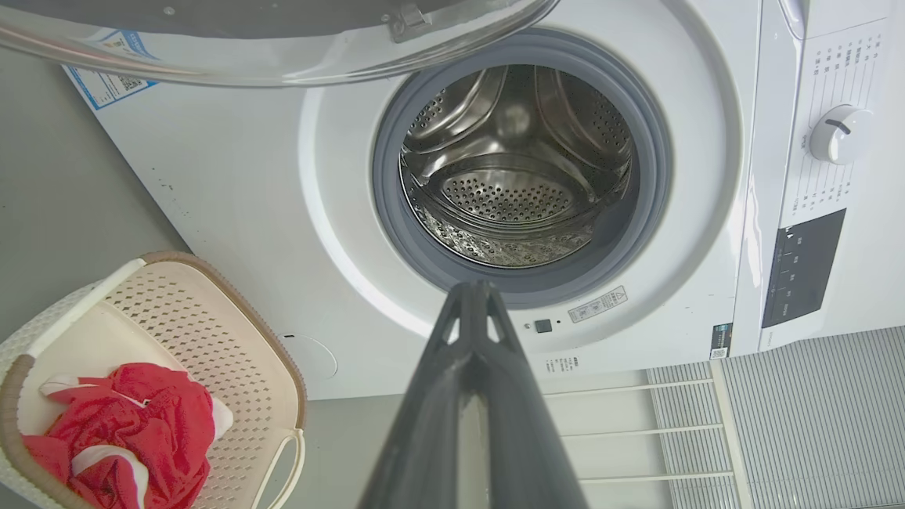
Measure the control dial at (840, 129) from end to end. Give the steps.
Actual size: about 5.8 cm
Edge pixels: (832, 163), (847, 104)
Size in the image = sqrt((847 - 832)^2 + (163 - 104)^2) = 61 px
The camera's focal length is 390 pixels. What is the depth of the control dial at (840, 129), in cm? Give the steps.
Distance from the camera = focal length * actual size / size in the image = 390 * 5.8 / 61 = 37.1 cm
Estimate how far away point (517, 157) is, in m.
0.826
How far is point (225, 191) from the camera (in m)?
0.484
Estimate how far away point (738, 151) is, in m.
0.402
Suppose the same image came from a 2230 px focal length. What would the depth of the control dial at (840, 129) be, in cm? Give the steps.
Distance from the camera = focal length * actual size / size in the image = 2230 * 5.8 / 61 = 212.0 cm
